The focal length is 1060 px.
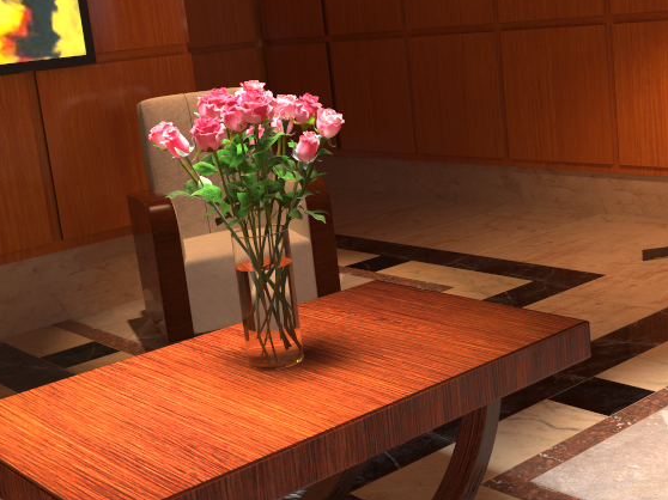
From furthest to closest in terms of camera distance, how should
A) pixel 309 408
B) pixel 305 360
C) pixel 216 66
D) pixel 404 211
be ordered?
pixel 216 66
pixel 404 211
pixel 305 360
pixel 309 408

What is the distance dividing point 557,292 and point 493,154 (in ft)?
6.74

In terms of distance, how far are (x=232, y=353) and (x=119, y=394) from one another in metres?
0.28

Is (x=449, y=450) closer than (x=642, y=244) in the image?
Yes

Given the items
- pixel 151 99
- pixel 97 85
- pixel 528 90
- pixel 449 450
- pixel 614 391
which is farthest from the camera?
pixel 528 90

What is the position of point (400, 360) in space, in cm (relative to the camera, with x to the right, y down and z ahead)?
(14, 23, 219)

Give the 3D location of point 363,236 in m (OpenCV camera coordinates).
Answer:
(0.17, -0.08, 5.97)

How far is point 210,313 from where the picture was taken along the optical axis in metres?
4.26

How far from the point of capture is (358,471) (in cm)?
260

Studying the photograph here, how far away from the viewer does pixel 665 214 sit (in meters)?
5.53

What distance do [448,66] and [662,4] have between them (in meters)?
1.59

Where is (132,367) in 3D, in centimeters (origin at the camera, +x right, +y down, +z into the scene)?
(-44, 26, 235)

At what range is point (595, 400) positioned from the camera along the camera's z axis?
325 cm

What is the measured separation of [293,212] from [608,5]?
153 inches

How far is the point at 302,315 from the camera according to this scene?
2605 millimetres

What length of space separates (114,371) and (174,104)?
7.86 feet

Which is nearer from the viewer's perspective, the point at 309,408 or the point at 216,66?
the point at 309,408

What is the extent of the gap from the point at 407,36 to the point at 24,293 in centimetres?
311

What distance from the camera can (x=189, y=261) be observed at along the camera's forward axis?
4212mm

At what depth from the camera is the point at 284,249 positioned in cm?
219

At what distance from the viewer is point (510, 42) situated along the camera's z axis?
19.8 feet

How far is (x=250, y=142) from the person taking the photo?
2.26 m

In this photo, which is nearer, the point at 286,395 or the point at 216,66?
the point at 286,395
